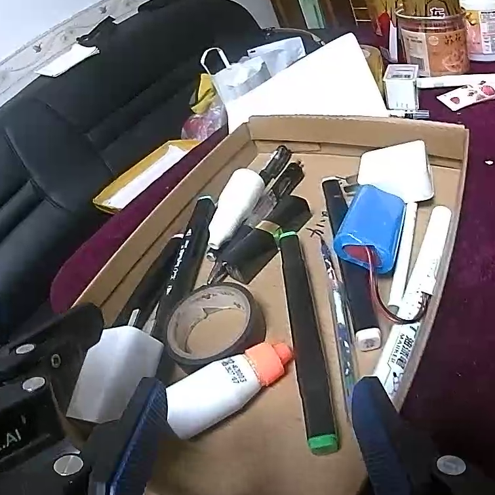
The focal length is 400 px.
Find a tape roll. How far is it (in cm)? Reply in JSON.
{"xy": [216, 324], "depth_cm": 24.2}
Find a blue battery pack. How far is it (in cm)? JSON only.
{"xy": [370, 226], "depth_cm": 21.9}
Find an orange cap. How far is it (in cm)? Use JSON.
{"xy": [265, 363], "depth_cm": 19.5}
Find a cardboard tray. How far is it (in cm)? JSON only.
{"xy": [449, 151], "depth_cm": 27.0}
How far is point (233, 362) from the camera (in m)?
0.20
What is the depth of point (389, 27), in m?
0.41
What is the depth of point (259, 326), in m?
0.22
